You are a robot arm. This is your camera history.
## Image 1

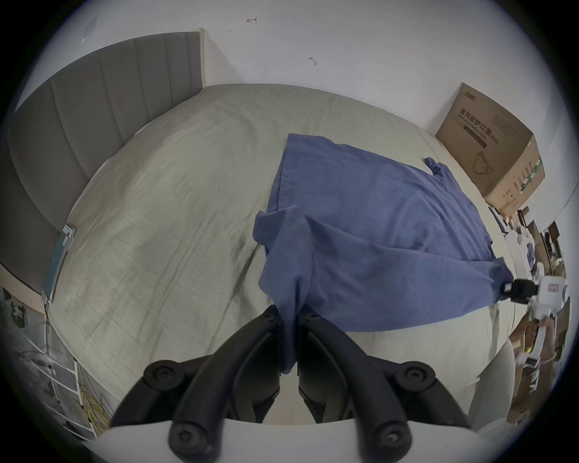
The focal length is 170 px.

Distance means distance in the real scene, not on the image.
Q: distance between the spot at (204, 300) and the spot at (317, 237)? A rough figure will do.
Approx. 14 centimetres.
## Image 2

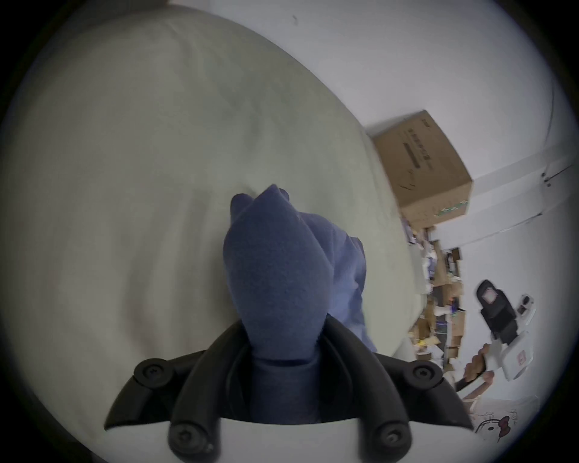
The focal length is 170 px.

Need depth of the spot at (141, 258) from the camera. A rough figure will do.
Approx. 9 centimetres.
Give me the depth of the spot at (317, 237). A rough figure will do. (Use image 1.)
Approx. 19 centimetres.
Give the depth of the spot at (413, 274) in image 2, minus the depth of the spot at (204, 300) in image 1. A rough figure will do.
60 centimetres.
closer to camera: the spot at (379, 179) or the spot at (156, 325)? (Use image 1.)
The spot at (156, 325).
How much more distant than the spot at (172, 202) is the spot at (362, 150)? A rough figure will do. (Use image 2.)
Approx. 49 centimetres.
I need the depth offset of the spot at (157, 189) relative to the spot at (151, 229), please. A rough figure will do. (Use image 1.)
Approx. 4 centimetres.
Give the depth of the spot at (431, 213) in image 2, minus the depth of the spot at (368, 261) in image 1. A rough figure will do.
67 centimetres.
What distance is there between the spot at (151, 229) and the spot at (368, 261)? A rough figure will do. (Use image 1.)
Approx. 28 centimetres.
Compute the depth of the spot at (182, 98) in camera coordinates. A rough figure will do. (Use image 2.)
Approx. 13 centimetres.
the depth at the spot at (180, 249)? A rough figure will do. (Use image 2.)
Approx. 11 centimetres.
